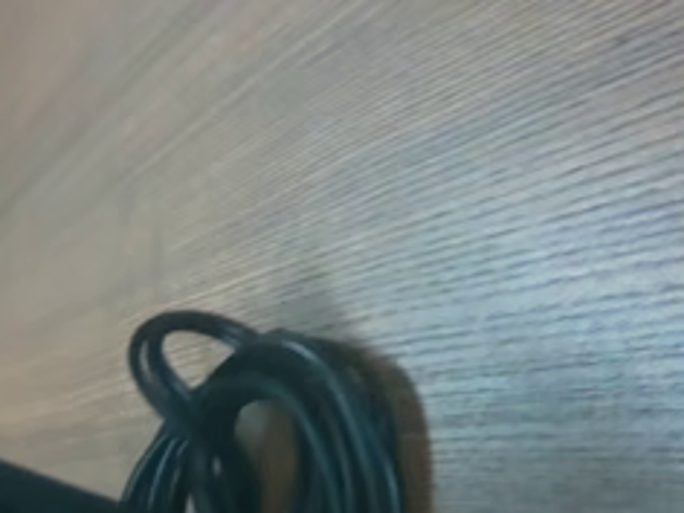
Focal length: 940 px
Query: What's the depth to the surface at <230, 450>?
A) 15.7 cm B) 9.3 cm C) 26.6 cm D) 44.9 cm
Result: C) 26.6 cm
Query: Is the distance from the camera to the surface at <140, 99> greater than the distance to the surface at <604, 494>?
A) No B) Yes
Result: B) Yes
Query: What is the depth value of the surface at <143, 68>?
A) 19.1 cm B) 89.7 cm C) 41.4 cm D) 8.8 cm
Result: C) 41.4 cm
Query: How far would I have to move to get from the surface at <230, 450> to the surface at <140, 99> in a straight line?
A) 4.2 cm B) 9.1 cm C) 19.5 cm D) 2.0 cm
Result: C) 19.5 cm
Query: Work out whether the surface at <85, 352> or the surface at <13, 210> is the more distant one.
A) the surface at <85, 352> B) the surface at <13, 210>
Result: B) the surface at <13, 210>
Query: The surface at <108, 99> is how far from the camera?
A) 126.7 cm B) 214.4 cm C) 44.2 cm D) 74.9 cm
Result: C) 44.2 cm
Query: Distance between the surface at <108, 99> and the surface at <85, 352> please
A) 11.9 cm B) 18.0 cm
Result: A) 11.9 cm
